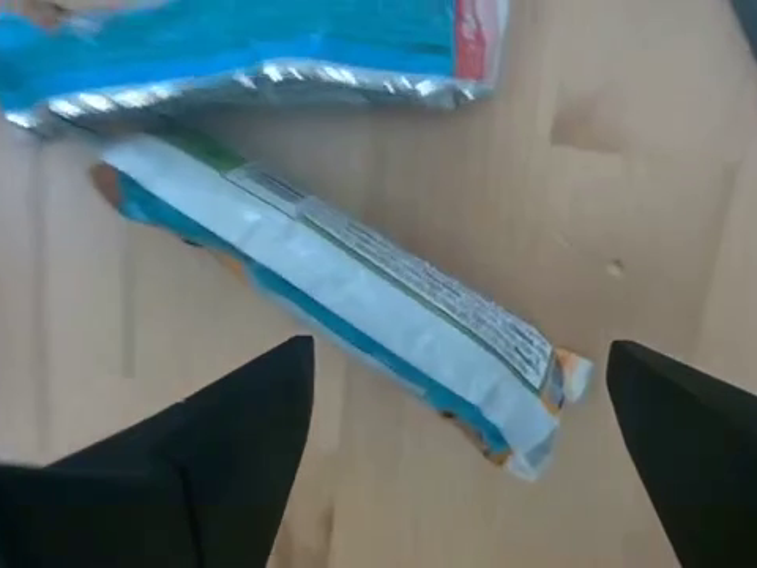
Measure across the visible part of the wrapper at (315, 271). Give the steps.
True size ≈ 12.6 cm
Edge pixels: (111, 144), (559, 423)
Size in pixels = √((559 − 111)² + (423 − 144)²) = 528 px
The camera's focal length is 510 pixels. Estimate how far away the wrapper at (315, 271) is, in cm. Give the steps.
Depth = focal length × true size ÷ size in pixels = 510 × 12.6 ÷ 528 = 12.2 cm
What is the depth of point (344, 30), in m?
0.11
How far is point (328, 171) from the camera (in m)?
0.14
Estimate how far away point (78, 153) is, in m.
0.14
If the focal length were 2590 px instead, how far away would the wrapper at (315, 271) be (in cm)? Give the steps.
Depth = focal length × true size ÷ size in pixels = 2590 × 12.6 ÷ 528 = 61.8 cm
